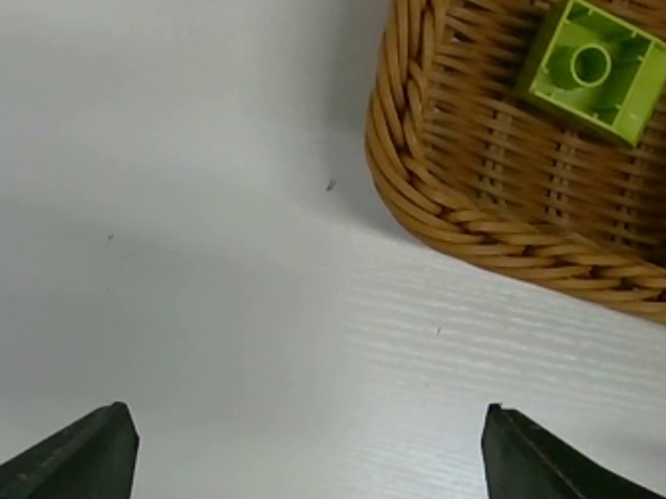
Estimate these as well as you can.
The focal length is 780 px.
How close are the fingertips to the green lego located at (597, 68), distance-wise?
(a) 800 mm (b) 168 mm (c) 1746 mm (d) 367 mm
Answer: (b) 168 mm
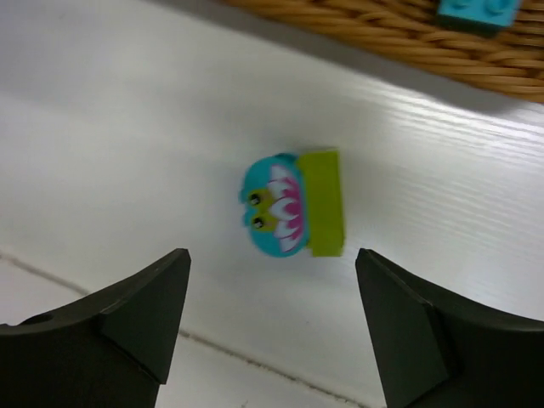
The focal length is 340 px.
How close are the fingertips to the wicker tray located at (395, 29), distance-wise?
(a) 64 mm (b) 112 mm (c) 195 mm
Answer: (b) 112 mm
